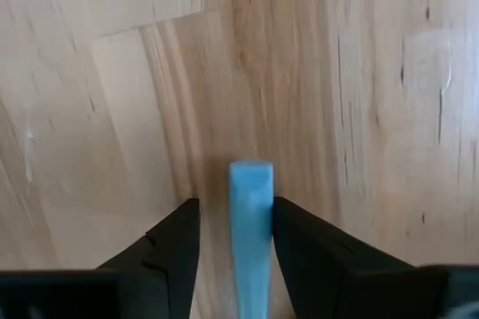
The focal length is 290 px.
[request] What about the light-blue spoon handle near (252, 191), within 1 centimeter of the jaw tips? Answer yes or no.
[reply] No
